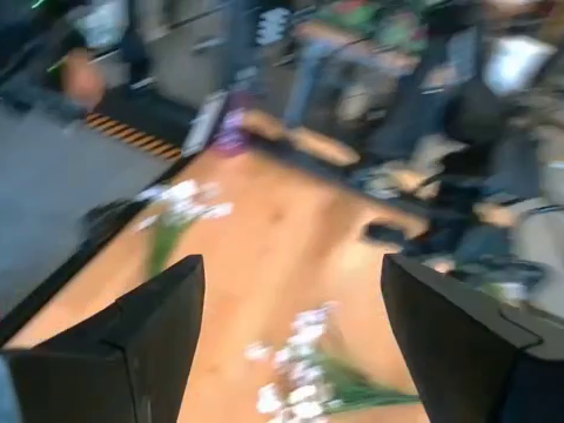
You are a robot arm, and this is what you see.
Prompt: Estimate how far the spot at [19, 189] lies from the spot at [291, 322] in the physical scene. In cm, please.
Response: 170.8

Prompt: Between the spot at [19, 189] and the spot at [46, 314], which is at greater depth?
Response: spot at [19, 189]

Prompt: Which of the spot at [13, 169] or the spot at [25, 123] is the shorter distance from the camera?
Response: spot at [13, 169]

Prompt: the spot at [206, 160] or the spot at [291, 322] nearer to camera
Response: spot at [291, 322]

